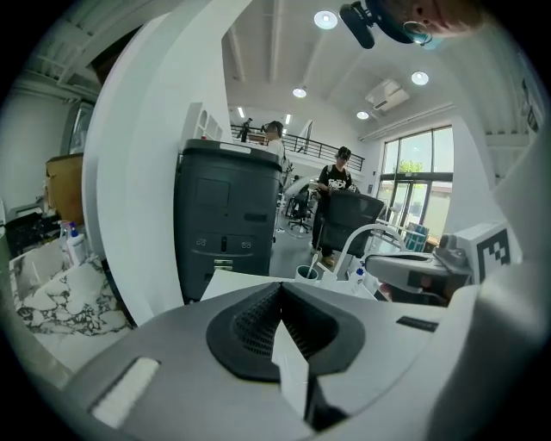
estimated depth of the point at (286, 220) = 367 cm
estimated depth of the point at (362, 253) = 113 cm
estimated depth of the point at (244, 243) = 66 cm
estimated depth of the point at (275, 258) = 178 cm
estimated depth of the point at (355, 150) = 514 cm
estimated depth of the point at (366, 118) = 403 cm
